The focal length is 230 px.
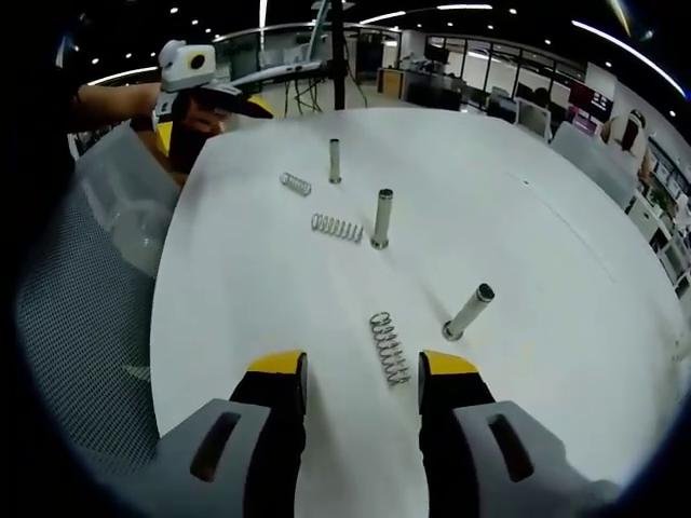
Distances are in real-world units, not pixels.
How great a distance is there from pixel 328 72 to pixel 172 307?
69.4cm

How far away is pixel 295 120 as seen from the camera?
0.509 meters

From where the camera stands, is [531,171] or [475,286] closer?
[475,286]

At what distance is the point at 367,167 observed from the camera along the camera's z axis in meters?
0.319

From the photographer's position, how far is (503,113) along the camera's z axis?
319.8 centimetres

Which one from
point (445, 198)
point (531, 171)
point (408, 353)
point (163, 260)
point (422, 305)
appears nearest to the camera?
point (408, 353)

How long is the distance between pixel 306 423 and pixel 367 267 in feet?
0.437

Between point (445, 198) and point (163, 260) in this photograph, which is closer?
point (163, 260)

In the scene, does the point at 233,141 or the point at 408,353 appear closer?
the point at 408,353

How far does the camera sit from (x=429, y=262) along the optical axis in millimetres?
201

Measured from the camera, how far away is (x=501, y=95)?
10.473 ft

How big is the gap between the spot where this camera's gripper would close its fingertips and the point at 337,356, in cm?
2.5

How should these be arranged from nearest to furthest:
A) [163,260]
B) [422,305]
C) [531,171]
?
[422,305] → [163,260] → [531,171]

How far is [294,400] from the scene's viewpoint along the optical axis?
0.229 feet

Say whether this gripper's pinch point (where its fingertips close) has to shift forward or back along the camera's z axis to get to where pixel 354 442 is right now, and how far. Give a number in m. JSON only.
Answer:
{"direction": "back", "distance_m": 0.021}

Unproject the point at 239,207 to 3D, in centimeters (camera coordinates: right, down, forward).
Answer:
(-14.2, -5.8, 25.3)

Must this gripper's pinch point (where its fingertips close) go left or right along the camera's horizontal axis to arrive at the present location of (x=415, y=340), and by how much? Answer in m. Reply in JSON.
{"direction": "right", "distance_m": 0.039}

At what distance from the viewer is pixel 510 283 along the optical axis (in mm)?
185

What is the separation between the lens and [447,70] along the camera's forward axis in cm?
393.5

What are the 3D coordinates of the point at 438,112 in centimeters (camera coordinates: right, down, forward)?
(29.3, -49.7, 65.1)

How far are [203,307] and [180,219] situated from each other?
0.159 metres

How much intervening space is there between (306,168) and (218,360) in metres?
0.275

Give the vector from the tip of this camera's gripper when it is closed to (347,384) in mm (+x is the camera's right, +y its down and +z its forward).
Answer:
(-9, 22, 5)

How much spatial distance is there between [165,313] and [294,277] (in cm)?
13.3

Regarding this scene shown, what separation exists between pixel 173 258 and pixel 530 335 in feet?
1.194

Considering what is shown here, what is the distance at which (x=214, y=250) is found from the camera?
0.204 meters

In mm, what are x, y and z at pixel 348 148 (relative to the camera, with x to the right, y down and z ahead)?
(-12, -186, 369)
